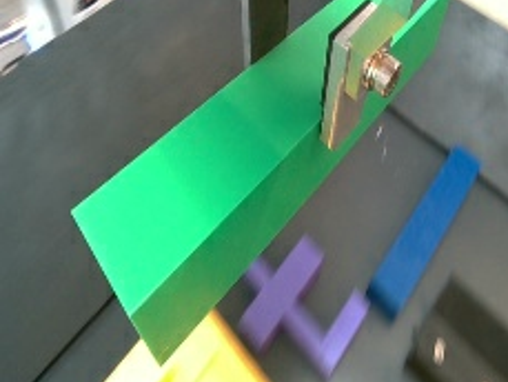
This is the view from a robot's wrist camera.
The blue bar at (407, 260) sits 384 mm from the camera.
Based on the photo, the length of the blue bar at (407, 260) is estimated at 198 mm.
